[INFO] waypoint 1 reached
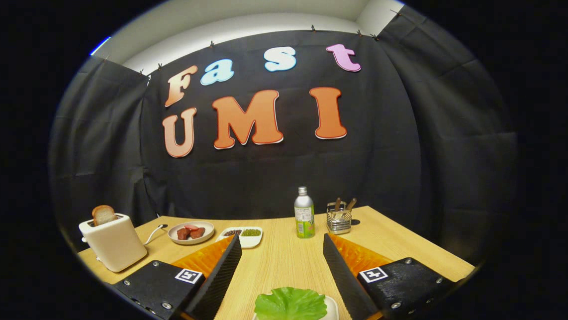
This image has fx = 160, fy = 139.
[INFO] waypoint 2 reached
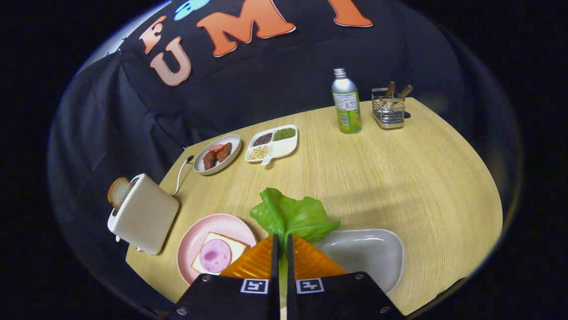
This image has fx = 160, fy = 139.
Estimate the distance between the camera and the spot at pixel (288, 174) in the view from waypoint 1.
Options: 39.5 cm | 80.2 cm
80.2 cm
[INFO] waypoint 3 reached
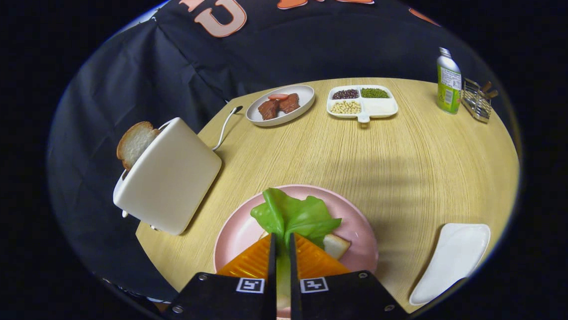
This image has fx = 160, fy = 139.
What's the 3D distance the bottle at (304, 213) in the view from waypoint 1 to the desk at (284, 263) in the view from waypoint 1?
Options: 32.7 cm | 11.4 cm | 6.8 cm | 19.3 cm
19.3 cm
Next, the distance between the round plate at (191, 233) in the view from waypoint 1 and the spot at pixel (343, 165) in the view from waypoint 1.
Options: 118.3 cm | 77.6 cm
77.6 cm
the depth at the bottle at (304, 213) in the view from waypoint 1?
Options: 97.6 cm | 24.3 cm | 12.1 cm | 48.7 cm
48.7 cm
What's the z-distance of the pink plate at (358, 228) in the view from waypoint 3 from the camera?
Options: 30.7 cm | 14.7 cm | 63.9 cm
14.7 cm
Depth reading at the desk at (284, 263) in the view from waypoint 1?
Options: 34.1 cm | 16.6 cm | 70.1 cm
34.1 cm
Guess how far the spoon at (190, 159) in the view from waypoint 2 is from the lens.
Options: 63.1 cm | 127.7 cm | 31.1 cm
63.1 cm
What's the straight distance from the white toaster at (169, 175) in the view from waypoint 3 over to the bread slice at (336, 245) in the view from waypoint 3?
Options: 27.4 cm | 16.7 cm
27.4 cm
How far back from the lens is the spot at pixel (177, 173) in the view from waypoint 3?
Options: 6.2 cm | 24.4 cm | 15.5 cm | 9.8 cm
24.4 cm
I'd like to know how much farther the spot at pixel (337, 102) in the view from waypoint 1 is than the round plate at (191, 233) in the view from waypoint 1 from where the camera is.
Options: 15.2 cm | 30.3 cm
30.3 cm
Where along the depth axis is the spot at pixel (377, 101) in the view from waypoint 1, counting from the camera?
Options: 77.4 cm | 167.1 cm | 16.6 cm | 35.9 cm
77.4 cm
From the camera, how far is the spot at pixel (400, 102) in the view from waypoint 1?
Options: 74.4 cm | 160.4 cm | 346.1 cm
74.4 cm
